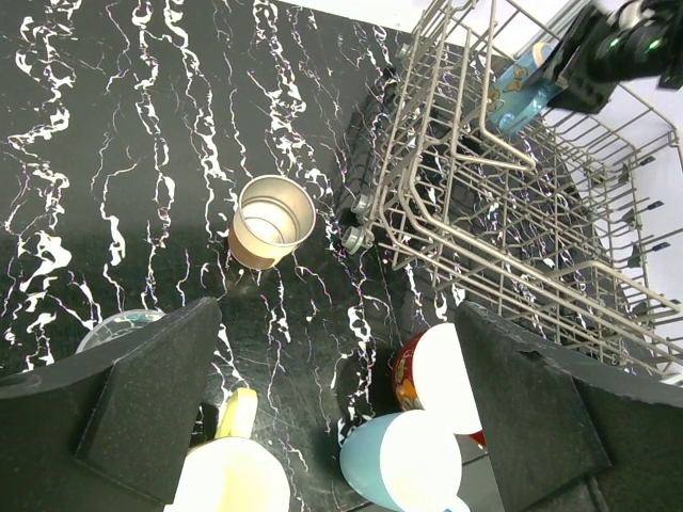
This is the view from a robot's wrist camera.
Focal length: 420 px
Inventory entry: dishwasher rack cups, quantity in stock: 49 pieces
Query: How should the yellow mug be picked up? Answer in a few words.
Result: Gently, by its handle.
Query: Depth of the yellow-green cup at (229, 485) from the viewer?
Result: The camera is 27.5 cm from the yellow-green cup at (229, 485).
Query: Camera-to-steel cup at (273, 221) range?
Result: About 46.3 cm from the camera.
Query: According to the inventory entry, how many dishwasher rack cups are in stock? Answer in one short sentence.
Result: There are 49 pieces in stock.
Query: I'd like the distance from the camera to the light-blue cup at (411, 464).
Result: 36.8 cm or so.
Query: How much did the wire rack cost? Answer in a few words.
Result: Can't tell from the photo.
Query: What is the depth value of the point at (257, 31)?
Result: The point at (257, 31) sits about 60.0 cm away.
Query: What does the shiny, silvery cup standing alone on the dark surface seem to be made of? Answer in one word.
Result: Metal
